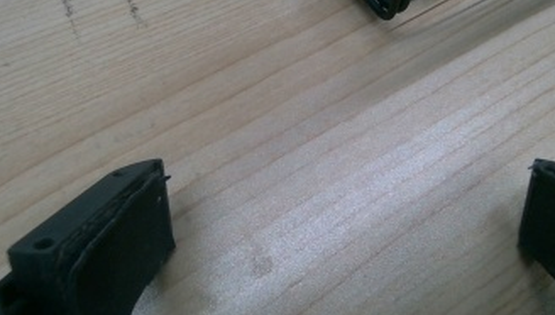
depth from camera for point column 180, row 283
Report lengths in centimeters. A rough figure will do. 10 centimeters
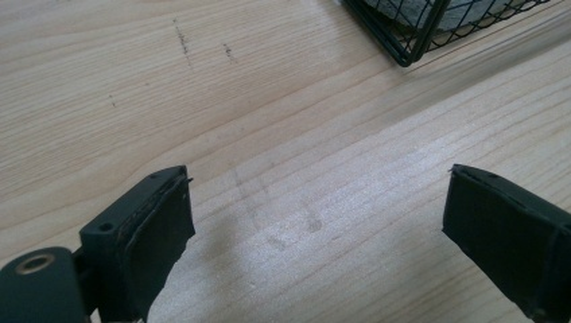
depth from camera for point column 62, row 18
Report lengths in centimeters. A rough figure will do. 18 centimeters
